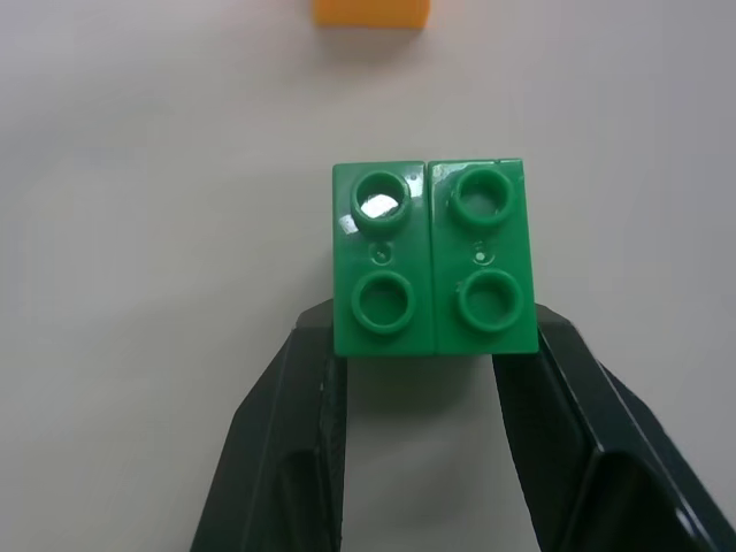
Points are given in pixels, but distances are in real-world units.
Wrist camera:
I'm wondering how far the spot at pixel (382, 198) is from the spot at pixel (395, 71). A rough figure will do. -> 51 mm
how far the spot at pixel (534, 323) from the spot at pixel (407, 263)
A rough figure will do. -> 23 mm
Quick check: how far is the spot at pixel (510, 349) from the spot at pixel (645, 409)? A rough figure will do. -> 20 mm
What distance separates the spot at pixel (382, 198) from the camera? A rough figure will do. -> 80 mm
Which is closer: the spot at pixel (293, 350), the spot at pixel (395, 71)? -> the spot at pixel (293, 350)
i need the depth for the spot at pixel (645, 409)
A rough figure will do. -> 63 mm
